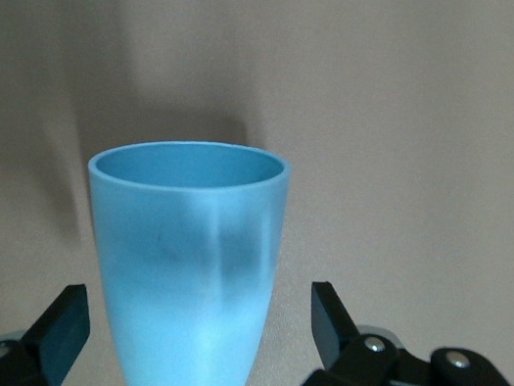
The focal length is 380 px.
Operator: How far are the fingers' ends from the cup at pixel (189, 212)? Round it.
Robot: Distance is 6 cm.
